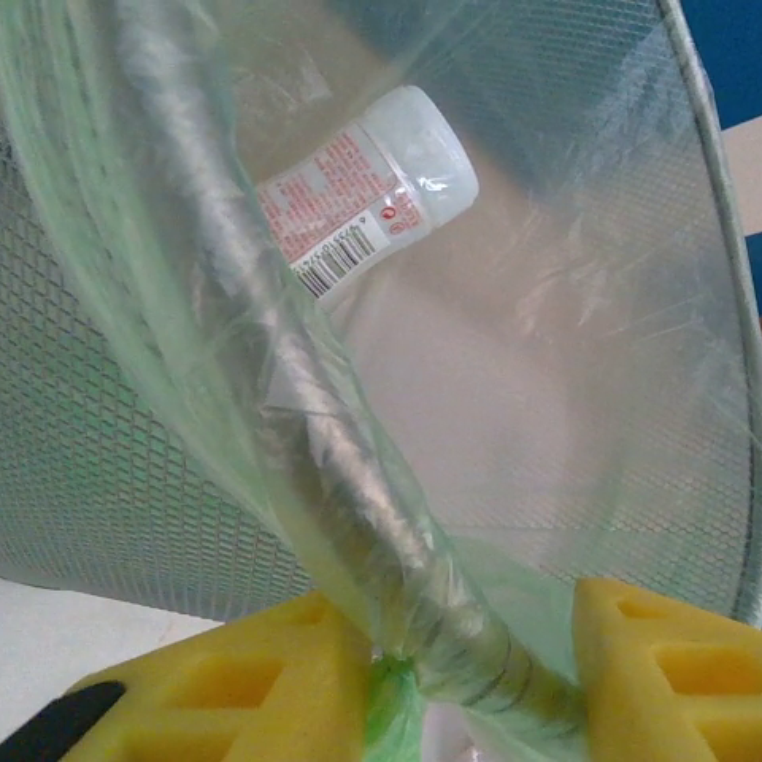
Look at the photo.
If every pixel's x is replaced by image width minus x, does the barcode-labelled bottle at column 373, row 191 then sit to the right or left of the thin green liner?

right

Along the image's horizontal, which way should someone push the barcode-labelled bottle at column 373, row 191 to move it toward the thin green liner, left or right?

right

